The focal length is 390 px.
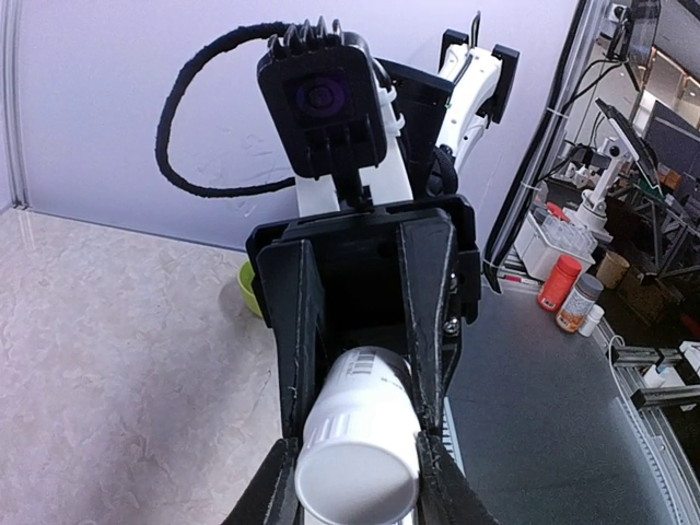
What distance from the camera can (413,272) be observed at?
0.124m

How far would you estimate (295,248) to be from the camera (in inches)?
5.55

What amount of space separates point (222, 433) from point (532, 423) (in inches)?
15.50

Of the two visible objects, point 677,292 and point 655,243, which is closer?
point 677,292

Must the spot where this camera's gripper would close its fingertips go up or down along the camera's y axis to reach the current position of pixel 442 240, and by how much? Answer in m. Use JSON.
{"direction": "up", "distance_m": 0.059}

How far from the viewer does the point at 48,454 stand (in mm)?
270

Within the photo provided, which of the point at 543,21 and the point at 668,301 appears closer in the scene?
the point at 543,21

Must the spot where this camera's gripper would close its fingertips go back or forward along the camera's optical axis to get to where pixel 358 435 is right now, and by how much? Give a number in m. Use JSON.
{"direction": "back", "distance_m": 0.019}

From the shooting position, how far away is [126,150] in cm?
61.4

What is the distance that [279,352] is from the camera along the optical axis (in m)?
0.115

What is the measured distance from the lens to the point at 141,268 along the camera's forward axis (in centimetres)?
54.0

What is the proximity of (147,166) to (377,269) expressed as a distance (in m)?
0.644

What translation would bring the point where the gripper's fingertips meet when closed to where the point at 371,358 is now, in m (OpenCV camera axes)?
(0.005, -0.022, 0.018)

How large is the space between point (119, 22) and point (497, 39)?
2.075ft

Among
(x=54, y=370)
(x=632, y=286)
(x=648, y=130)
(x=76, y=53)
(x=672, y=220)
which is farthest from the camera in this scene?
(x=648, y=130)

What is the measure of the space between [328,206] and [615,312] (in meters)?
2.998

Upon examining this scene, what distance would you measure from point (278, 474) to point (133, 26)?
2.295 ft

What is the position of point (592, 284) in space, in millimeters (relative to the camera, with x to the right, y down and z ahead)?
(434, 40, 604)

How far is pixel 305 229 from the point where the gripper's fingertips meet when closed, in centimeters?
8.9

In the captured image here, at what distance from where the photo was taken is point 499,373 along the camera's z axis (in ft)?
1.733

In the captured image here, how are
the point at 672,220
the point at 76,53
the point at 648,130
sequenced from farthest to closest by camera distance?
1. the point at 648,130
2. the point at 672,220
3. the point at 76,53

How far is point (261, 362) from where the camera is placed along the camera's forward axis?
1.503 feet

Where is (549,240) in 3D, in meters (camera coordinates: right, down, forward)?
(0.420, -0.048, 0.746)

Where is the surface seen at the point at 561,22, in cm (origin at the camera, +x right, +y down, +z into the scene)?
(35.8, -40.9, 50.1)

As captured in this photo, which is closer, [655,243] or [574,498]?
[574,498]

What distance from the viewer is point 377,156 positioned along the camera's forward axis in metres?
0.129

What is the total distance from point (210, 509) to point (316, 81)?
14.05 inches
